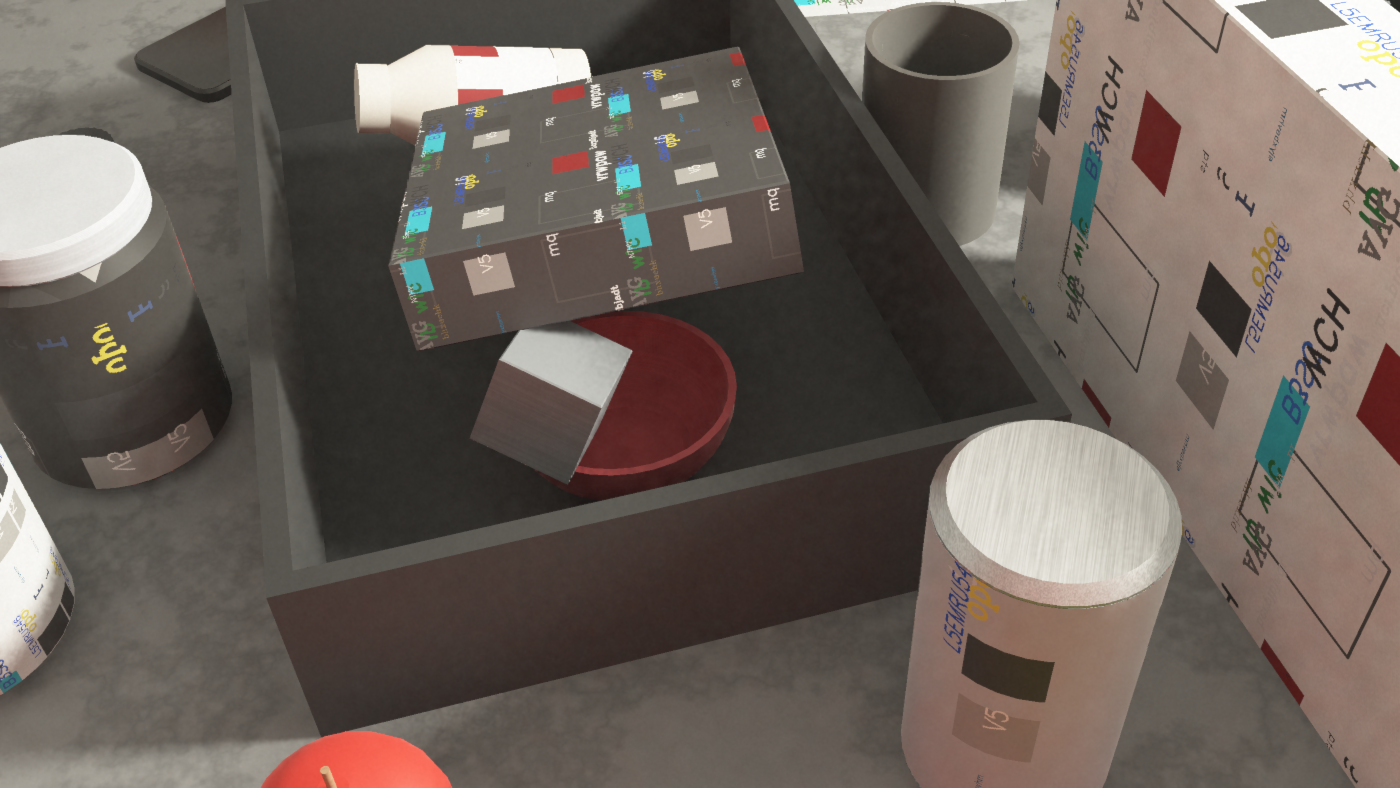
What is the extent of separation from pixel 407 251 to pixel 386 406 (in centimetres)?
12.2

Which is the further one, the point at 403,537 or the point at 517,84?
the point at 517,84

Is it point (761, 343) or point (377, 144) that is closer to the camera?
point (761, 343)

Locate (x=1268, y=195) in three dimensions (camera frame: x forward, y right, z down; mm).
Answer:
(424, 171, -60)

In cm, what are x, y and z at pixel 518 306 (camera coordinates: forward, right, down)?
(48.0, -6.2, -3.0)

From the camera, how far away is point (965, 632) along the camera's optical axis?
378 mm

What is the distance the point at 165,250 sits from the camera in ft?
1.684

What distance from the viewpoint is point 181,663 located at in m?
0.493

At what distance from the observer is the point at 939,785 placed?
432 millimetres

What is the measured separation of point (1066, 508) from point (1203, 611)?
0.155 metres

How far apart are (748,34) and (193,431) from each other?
34.7 cm

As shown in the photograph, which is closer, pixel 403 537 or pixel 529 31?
pixel 403 537

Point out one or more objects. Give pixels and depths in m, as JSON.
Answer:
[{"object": "mug", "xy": [945, 110], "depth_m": 0.595}, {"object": "can", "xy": [1034, 606], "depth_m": 0.356}]

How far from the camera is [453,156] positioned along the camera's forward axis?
0.541m

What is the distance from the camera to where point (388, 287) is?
2.082 feet

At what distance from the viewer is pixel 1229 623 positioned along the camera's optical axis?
0.491 meters

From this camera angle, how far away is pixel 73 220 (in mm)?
484

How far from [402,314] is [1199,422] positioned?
0.334m
